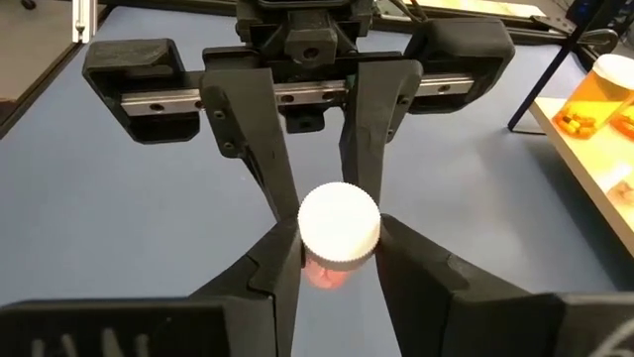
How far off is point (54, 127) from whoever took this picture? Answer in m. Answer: approx. 0.304 meters
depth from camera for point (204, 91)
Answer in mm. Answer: approx. 125 millimeters
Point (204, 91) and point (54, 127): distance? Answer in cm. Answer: approx. 27.3 centimeters
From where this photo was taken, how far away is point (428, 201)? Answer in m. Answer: approx. 0.293 meters
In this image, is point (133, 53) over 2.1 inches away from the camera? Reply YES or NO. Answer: YES
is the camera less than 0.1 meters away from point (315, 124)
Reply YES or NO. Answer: NO
